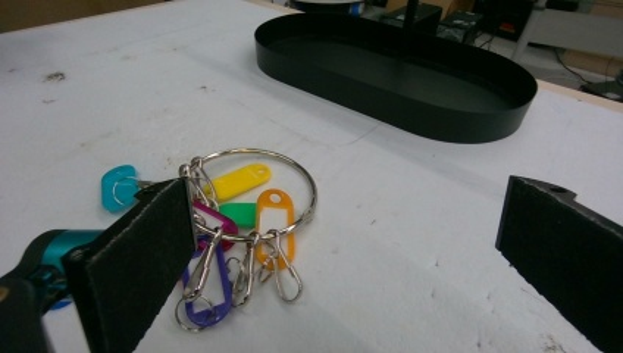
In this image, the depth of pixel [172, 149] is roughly 0.243 metres.
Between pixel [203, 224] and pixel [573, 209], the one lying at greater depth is pixel [203, 224].
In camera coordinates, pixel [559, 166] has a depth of 0.243 metres.
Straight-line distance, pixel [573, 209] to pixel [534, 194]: 0.011 metres.
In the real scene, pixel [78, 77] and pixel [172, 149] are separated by 0.180 metres, point to point.
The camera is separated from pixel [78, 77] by 0.328 metres.
